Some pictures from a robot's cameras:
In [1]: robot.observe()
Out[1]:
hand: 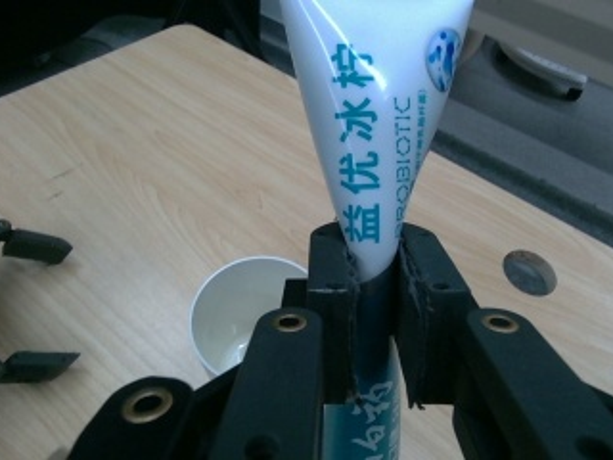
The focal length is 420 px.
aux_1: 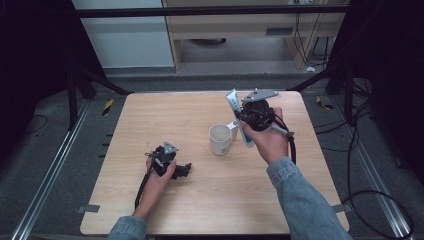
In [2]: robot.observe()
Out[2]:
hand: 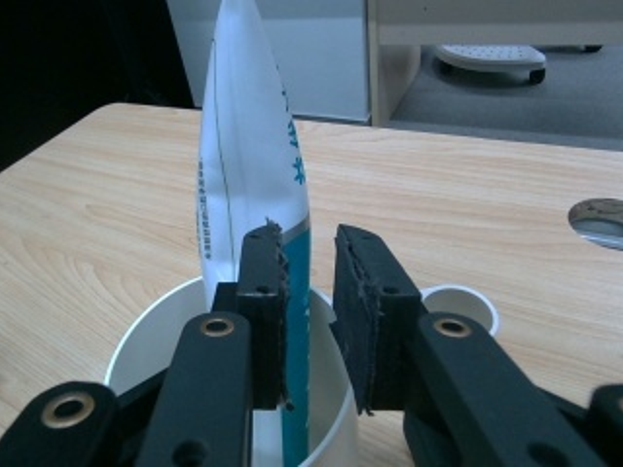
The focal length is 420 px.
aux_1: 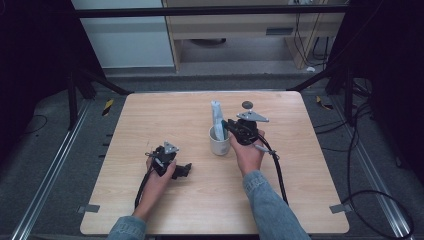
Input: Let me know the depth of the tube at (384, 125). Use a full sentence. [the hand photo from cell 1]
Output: Judging by eye, the tube at (384, 125) is 7.5 centimetres from the camera.
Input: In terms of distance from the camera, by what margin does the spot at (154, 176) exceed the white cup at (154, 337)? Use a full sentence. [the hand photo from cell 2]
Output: The range offset of the spot at (154, 176) beyond the white cup at (154, 337) is 24.3 centimetres.
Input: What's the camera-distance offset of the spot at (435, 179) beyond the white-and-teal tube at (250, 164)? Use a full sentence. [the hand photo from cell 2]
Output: Subtracting the depth of the white-and-teal tube at (250, 164) from that of the spot at (435, 179) gives 23.7 centimetres.
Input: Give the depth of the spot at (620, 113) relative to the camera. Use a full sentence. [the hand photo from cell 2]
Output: Along the camera's viewing axis, the spot at (620, 113) is 141.4 centimetres out.
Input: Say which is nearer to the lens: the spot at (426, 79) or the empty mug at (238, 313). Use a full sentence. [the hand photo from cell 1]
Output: Depth-wise, of the spot at (426, 79) and the empty mug at (238, 313), the nearer is the spot at (426, 79).
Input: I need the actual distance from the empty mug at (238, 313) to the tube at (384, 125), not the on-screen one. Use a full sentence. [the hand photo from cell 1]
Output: The empty mug at (238, 313) and the tube at (384, 125) sit about 22.5 centimetres from each other.
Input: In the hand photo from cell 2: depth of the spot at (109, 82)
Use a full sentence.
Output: Looking through the camera, the spot at (109, 82) is about 143.0 centimetres away.
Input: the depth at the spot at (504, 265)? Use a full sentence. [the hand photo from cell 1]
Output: Relative to the camera, the spot at (504, 265) sits at a depth of 37.6 centimetres.
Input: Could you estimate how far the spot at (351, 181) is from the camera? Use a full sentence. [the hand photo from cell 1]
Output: The spot at (351, 181) has a depth from the camera of 8.0 centimetres.
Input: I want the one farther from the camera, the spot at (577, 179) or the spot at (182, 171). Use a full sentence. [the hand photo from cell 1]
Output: Of the spot at (577, 179) and the spot at (182, 171), the more distant from the viewpoint is the spot at (577, 179).
